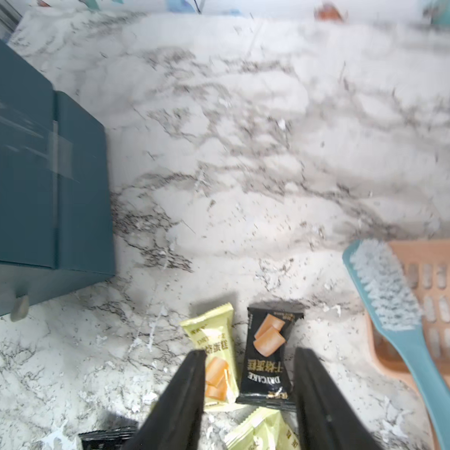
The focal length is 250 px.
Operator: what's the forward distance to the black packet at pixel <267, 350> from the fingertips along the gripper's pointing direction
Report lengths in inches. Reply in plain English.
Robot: Ignoring sideways offset, the black packet at pixel <267, 350> is ahead of the fingertips along the gripper's pointing direction by 3.3 in.
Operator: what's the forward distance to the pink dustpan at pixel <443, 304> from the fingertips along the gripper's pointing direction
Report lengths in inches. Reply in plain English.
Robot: Ignoring sideways offset, the pink dustpan at pixel <443, 304> is ahead of the fingertips along the gripper's pointing direction by 3.9 in.
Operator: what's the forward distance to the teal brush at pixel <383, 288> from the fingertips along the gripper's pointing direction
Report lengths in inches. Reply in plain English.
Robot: Ignoring sideways offset, the teal brush at pixel <383, 288> is ahead of the fingertips along the gripper's pointing direction by 3.5 in.
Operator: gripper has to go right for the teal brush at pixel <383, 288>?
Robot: yes
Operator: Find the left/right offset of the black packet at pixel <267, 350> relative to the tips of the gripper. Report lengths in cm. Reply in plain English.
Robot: The side offset from the fingertips to the black packet at pixel <267, 350> works out to 1.9 cm to the right.
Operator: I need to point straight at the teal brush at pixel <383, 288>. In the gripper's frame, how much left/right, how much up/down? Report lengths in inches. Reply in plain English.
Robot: The alignment correction needed for the teal brush at pixel <383, 288> in the gripper's own frame is 4.1 in to the right and 1.5 in down.
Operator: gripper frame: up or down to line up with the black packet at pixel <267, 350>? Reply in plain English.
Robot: In the end effector's frame, the vertical direction toward the black packet at pixel <267, 350> is down.
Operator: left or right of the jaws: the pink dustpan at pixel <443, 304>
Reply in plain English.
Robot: To center on the pink dustpan at pixel <443, 304>, the arm must translate right.
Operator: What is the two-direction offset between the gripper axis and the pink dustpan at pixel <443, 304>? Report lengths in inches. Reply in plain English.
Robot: The sideways and vertical offset from the gripper's axis to the pink dustpan at pixel <443, 304> is 6.5 in to the right and 2.5 in down.
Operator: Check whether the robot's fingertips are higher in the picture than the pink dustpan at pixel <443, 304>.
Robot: No.
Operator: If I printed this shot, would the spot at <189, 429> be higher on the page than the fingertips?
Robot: No.
